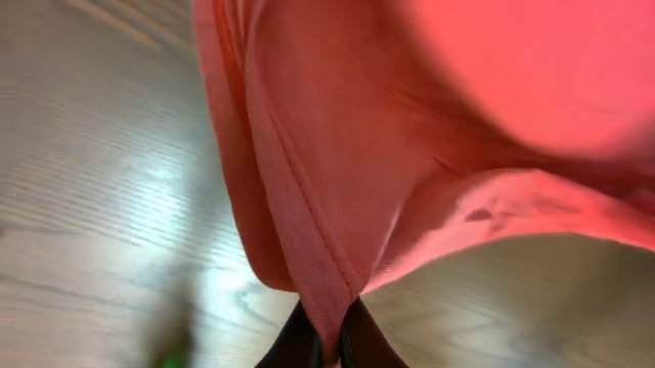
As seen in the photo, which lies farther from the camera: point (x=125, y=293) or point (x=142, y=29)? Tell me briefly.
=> Point (x=125, y=293), it's more distant.
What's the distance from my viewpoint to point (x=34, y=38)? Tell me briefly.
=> About 0.241 m from the camera.
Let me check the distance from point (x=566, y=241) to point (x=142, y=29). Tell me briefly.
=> Looks like 0.569 m.
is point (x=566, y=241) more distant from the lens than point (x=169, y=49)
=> yes
